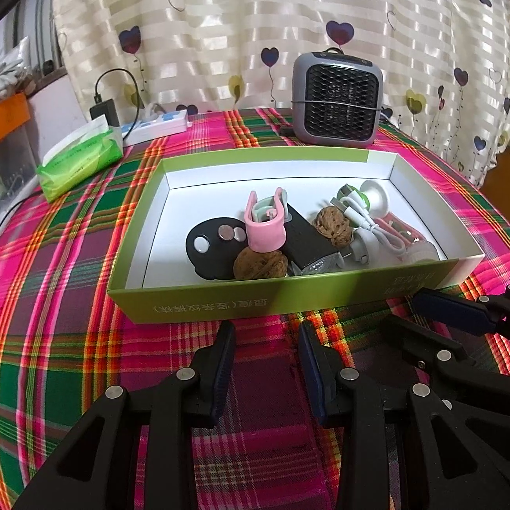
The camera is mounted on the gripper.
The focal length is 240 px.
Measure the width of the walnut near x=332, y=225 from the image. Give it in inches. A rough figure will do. 1in, roughly.
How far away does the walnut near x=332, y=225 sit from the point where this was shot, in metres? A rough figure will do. It's about 0.14m away.
